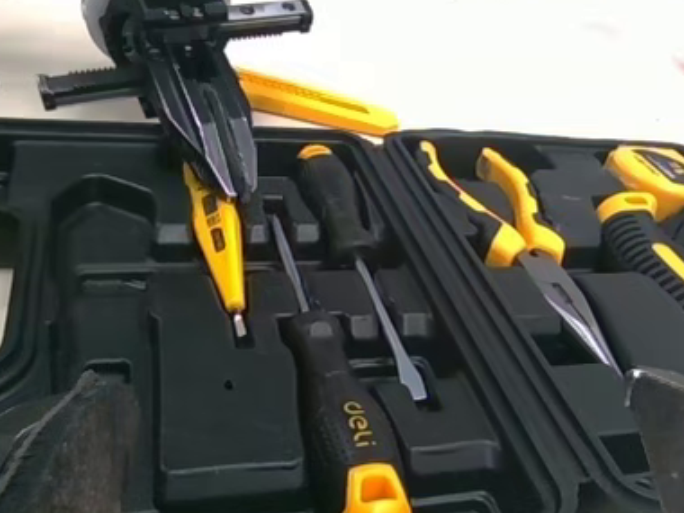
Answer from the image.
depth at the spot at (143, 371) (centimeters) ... 22.2
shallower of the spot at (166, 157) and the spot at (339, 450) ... spot at (339, 450)
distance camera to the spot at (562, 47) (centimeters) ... 62.3
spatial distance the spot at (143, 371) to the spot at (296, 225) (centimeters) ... 9.3
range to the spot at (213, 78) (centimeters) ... 30.3
